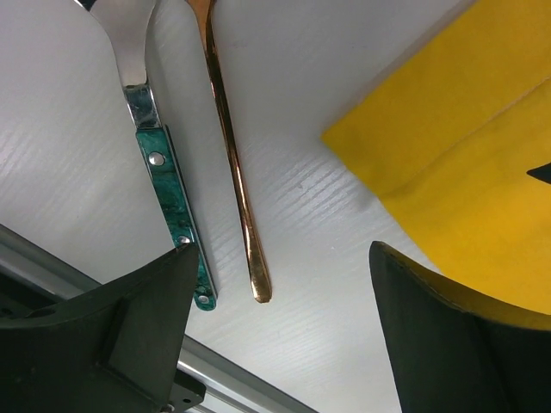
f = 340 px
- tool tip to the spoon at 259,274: 0.05 meters.
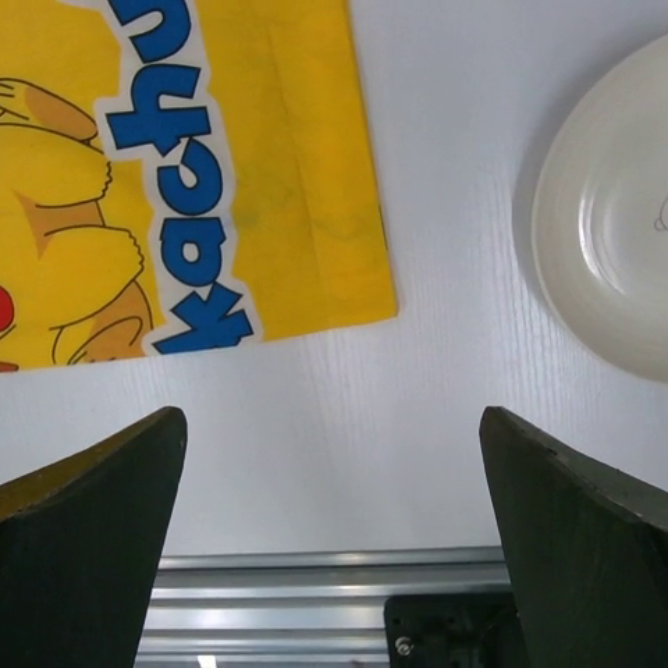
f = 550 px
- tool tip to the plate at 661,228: 0.27 meters.
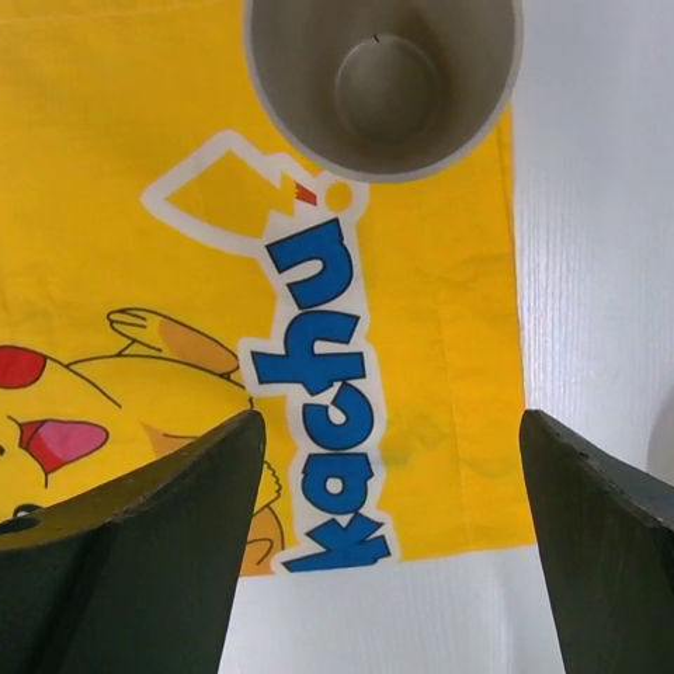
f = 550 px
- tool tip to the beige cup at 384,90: 0.20 meters.
